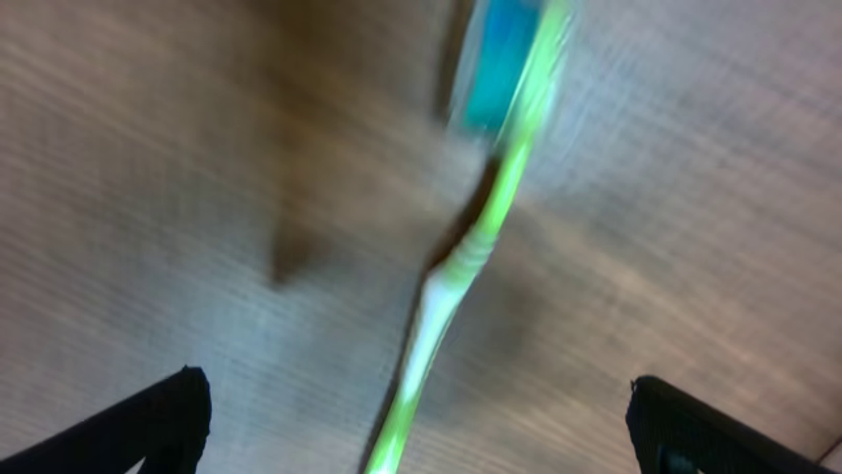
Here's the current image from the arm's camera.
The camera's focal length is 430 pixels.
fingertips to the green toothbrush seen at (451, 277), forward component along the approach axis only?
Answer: 33mm
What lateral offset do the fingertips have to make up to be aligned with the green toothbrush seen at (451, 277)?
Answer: Right by 9mm
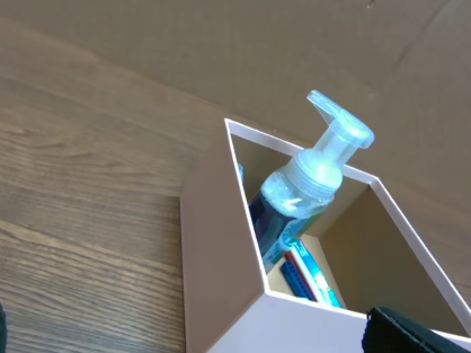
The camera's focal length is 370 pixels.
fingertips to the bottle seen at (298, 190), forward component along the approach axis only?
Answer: 178mm
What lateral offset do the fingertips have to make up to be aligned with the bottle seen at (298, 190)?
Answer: Right by 83mm
